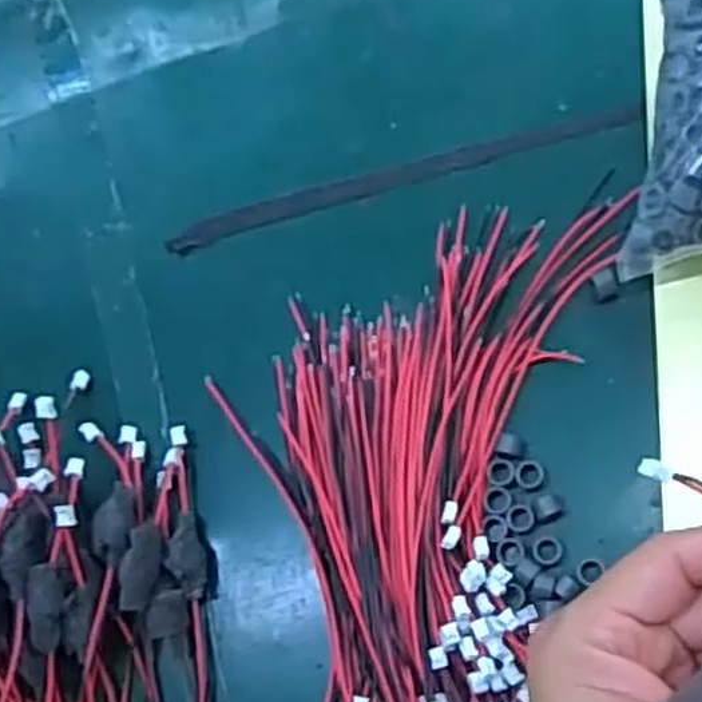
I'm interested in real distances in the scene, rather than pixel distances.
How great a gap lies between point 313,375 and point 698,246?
0.144 metres

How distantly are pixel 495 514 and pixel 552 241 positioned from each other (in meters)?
0.103

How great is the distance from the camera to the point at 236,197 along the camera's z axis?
1.324 feet

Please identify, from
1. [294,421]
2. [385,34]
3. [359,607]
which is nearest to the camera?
[359,607]

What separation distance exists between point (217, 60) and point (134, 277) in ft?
0.301

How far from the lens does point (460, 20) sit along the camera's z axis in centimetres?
39.6

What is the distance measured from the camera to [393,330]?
363 mm

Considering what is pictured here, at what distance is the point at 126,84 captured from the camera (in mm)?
426

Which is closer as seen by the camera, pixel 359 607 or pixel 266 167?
pixel 359 607

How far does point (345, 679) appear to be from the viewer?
0.324 meters

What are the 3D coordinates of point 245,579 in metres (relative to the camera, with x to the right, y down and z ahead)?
(-0.038, 0.084, 0.354)

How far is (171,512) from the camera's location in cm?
36.3

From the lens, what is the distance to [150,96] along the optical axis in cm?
42.2

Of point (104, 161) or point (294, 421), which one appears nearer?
point (294, 421)

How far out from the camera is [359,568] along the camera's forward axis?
33.3cm

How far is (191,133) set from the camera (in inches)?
16.31

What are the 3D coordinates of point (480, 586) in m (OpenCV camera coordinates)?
(0.044, 0.080, 0.319)

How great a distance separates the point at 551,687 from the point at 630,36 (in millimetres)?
248

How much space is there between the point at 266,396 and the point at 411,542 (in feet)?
0.269

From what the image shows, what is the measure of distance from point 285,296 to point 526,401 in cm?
10.2

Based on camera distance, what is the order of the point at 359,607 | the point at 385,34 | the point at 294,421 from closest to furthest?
the point at 359,607 → the point at 294,421 → the point at 385,34

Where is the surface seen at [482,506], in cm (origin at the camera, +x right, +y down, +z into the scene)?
(4.6, 5.4, 33.4)
